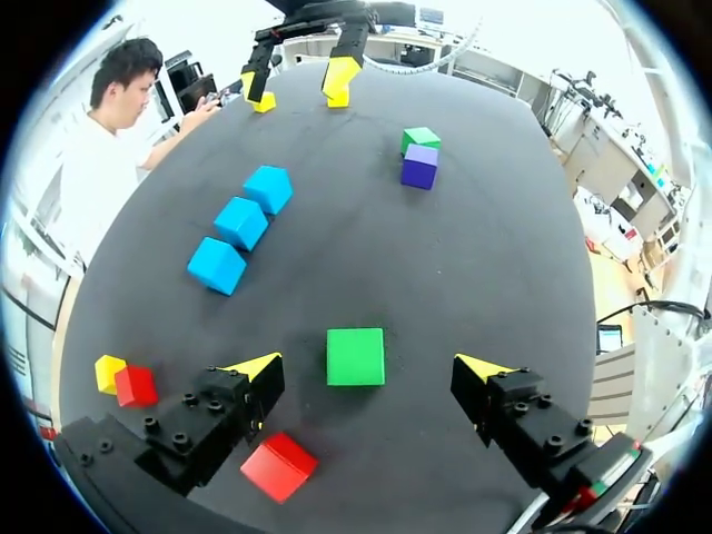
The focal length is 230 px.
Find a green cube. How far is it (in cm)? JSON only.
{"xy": [356, 356], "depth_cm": 11.7}
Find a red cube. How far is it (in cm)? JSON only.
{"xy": [279, 465], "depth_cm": 8.7}
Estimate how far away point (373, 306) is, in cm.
16.0
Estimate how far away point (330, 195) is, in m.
0.207
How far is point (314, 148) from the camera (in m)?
0.244
